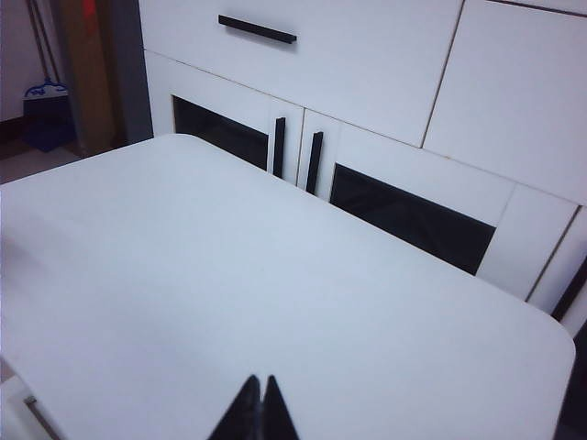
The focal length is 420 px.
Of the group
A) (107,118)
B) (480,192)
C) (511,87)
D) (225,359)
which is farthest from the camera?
(107,118)

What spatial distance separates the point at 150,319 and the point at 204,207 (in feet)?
0.710

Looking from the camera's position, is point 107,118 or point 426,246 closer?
point 426,246

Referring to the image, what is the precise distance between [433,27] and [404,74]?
6.5 cm

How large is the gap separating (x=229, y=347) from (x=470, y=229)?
37.1cm

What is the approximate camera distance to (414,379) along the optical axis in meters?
0.411

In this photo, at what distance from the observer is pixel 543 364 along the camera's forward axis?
1.463 feet

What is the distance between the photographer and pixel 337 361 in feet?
1.374

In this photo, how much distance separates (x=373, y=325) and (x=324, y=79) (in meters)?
0.368

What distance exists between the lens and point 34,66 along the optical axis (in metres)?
2.252

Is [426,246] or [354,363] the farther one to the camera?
[426,246]

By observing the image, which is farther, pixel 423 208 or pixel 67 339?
pixel 423 208

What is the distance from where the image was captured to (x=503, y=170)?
0.526 m

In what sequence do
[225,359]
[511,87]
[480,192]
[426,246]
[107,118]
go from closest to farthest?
[225,359] → [511,87] → [480,192] → [426,246] → [107,118]

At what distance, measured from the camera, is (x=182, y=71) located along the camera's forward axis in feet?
2.642

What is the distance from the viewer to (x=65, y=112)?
96.74 inches

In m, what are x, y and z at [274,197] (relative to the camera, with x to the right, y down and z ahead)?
(-0.038, -0.033, 0.658)

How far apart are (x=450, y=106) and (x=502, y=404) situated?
0.346 meters

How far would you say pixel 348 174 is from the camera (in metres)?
0.673

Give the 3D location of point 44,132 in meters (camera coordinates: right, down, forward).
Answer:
(-1.415, -0.480, 2.333)

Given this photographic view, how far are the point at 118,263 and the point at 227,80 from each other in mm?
395

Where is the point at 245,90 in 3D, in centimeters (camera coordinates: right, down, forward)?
(-9.3, -22.4, 72.8)

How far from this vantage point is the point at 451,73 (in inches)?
20.22
